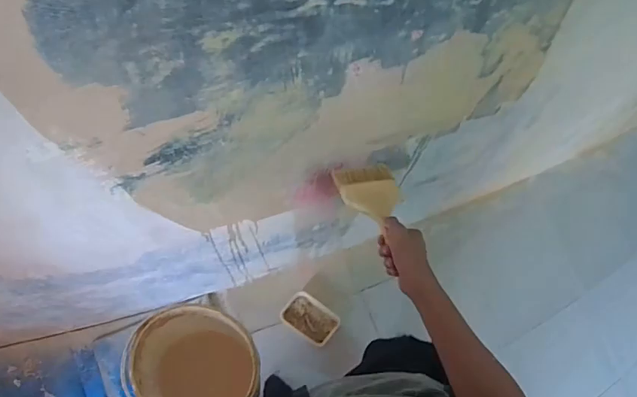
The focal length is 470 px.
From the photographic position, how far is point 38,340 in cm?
133.9

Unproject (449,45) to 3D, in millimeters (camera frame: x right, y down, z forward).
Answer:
(188, -213, 613)

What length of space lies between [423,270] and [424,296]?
0.132ft

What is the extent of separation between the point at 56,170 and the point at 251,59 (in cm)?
30.2

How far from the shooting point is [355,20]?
49.4 cm

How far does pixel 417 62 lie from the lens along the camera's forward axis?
0.626 m

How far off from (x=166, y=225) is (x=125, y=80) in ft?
1.409

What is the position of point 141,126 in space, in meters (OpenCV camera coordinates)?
(-0.216, -0.085, 0.532)

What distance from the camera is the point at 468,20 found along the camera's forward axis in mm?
569

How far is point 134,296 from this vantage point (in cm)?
119.2

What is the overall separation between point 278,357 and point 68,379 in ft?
2.362

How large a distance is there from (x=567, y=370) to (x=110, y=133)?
164.6 centimetres

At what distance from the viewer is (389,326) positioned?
142.3 centimetres

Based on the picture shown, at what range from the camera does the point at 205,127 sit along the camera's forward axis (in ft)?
1.915

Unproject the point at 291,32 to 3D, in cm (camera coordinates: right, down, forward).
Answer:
(-2.8, -17.8, 47.7)

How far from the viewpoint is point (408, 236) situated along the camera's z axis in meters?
0.613

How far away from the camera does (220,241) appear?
3.374 ft
